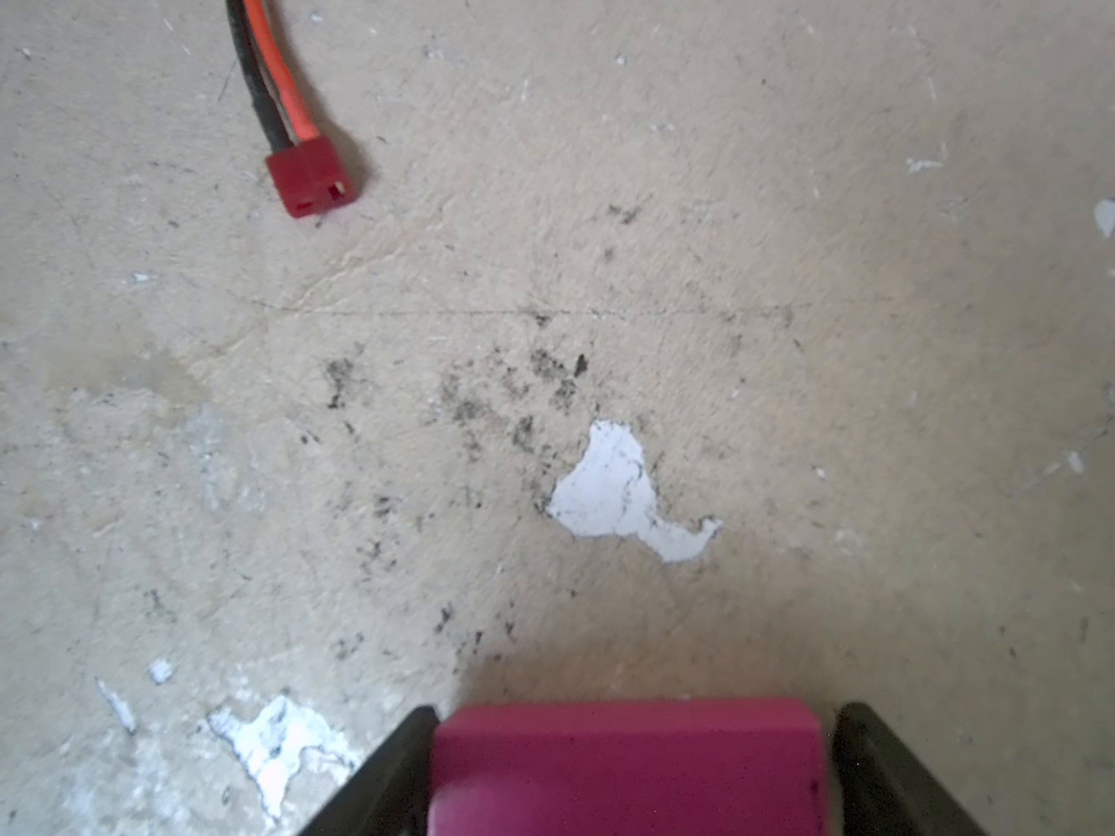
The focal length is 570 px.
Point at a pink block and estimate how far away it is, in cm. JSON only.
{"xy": [606, 812], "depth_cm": 8.3}
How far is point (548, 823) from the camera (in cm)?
8.3
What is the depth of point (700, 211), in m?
0.12
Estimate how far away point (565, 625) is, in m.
0.10
